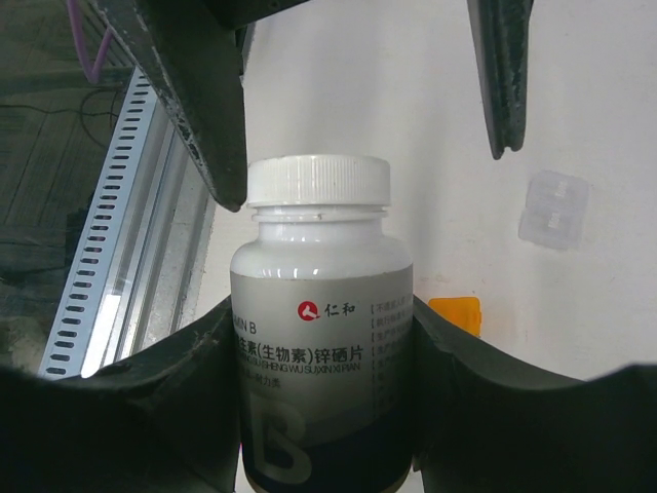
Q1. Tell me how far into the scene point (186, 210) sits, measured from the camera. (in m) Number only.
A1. 0.374

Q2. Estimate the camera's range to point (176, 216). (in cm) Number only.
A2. 37.2

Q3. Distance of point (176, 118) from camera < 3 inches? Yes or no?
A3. no

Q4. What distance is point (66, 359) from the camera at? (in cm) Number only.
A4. 33.8

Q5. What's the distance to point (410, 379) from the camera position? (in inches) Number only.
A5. 4.4

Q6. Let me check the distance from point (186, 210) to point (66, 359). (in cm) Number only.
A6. 16.4

